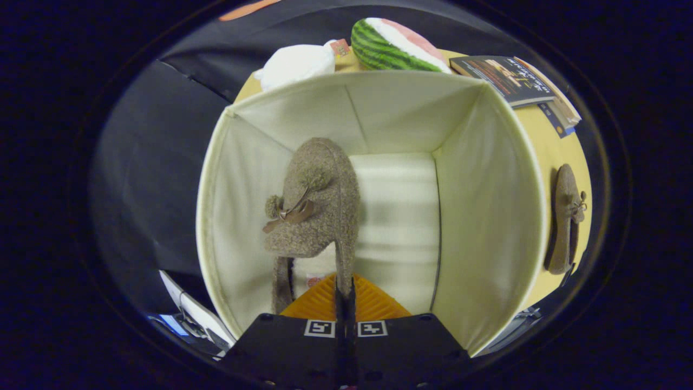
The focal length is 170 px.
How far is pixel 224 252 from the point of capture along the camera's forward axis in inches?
4.17

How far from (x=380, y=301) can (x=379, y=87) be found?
15.5 cm

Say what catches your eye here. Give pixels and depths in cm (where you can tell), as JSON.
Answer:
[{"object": "open cream storage box", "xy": [490, 216], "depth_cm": 9.2}, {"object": "yellow tabletop", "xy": [551, 146]}, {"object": "watermelon-slice plush", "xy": [398, 46]}]

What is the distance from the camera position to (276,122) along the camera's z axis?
129 mm

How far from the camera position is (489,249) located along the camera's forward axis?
88mm

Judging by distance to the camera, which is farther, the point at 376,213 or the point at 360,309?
the point at 376,213

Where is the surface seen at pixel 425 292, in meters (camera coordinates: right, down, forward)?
(0.097, 0.142, 0.182)

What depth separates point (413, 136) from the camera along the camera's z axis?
0.156 meters

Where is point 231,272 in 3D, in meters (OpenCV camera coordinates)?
(-0.101, 0.073, 0.108)

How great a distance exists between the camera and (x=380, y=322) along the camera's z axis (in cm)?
6.1

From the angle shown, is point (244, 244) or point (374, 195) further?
point (374, 195)

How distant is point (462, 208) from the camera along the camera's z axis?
0.450 feet

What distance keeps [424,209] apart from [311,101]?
0.180m

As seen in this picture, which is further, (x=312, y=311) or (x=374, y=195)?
(x=374, y=195)

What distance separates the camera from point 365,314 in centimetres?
7.7

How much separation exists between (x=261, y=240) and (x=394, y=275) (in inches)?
6.38

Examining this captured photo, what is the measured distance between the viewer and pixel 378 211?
0.685 ft

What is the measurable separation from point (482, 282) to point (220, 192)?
21.5 centimetres
